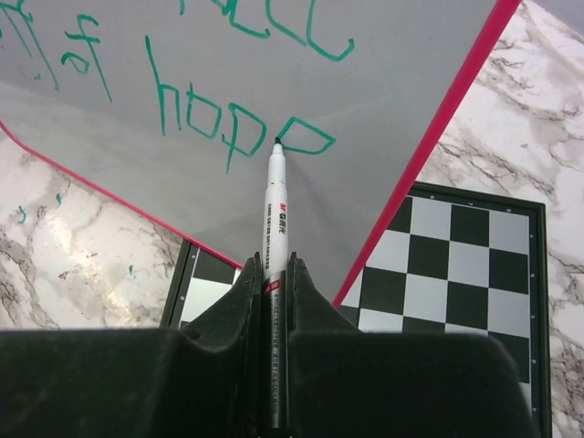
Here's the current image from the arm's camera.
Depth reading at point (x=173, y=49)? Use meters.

around 0.170 meters

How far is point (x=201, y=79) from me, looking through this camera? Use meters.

around 0.175 meters

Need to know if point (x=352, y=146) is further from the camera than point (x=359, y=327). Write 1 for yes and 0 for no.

0

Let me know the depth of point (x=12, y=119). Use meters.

around 0.310 meters

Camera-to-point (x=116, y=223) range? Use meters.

around 0.335 meters

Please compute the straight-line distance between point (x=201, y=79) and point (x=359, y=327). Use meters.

around 0.217 meters

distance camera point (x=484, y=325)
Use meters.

around 0.294 meters

